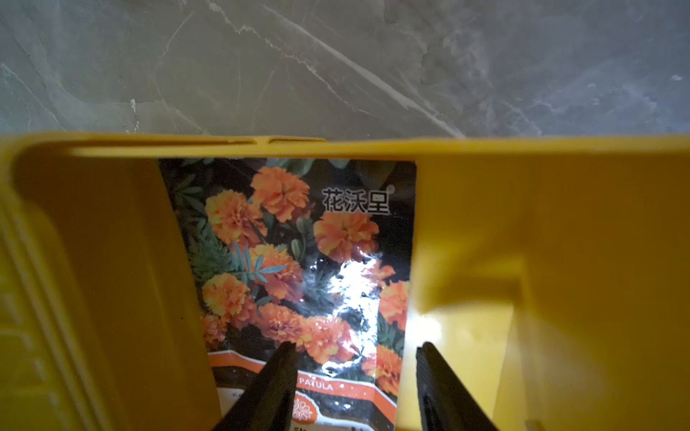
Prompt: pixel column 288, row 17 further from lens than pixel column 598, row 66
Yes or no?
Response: yes

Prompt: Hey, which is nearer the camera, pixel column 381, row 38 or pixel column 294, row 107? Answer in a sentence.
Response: Comparing pixel column 381, row 38 with pixel column 294, row 107, the nearer to the camera is pixel column 381, row 38.

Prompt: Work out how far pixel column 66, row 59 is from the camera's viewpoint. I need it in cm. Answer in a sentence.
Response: The distance between the lens and pixel column 66, row 59 is 24.0 cm.

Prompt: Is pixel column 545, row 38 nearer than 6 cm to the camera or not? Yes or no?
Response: no

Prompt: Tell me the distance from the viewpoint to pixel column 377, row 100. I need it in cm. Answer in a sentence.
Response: Pixel column 377, row 100 is at a depth of 16.2 cm.

